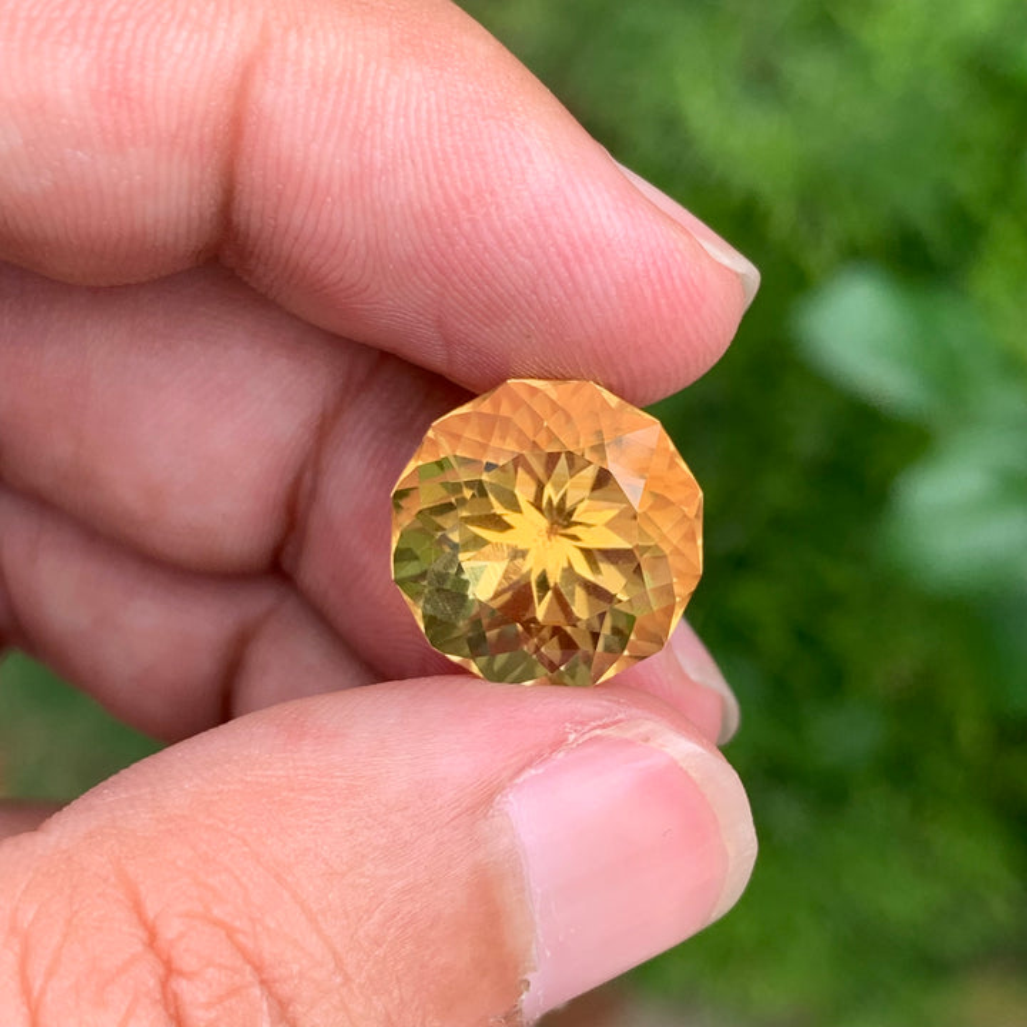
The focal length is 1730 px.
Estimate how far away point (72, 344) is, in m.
0.120
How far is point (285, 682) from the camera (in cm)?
12.7
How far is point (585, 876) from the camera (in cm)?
9.8
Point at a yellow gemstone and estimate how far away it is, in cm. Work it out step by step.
Location: (547, 534)
Edges: (392, 525), (701, 539)
Apparent size = √((701 − 392)² + (539 − 525)²) = 309 px
Actual size ≈ 1.7 cm
Depth = focal length × actual size ÷ apparent size = 1730 × 1.7 ÷ 309 = 9.5 cm
